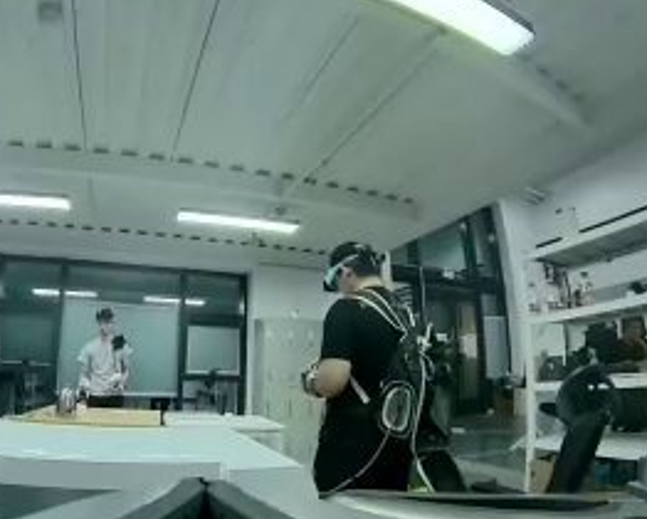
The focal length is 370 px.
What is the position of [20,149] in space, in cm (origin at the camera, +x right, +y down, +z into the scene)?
(-232.3, -97.1, 227.2)

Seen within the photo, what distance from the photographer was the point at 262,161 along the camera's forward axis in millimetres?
3157

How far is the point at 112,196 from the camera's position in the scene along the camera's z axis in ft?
10.98

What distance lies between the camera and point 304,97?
2457 millimetres

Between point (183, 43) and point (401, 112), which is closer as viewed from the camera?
point (183, 43)

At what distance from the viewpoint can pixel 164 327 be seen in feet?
14.82

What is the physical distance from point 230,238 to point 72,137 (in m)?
2.59

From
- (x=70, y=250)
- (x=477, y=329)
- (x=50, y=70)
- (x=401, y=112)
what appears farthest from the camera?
(x=477, y=329)

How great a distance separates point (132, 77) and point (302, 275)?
3.89 meters

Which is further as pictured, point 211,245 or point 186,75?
point 211,245

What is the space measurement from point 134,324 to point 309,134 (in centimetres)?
328.9

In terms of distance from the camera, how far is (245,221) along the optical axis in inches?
133.01

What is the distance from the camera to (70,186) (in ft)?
9.91

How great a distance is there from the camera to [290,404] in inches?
175.63

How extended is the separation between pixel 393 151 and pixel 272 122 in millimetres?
1074

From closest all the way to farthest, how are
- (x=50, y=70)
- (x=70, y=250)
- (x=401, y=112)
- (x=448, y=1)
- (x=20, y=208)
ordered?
(x=448, y=1) < (x=50, y=70) < (x=401, y=112) < (x=20, y=208) < (x=70, y=250)

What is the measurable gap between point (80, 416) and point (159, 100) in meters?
2.25

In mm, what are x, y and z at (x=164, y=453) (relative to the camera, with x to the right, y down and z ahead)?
(-189, 247, 398)

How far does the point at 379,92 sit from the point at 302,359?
3313 mm

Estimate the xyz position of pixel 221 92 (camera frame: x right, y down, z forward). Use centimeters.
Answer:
(-61.5, -110.8, 229.1)

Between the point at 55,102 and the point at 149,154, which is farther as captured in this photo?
the point at 149,154

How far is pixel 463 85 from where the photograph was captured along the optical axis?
2.46m

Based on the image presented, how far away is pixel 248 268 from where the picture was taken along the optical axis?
514.2 centimetres
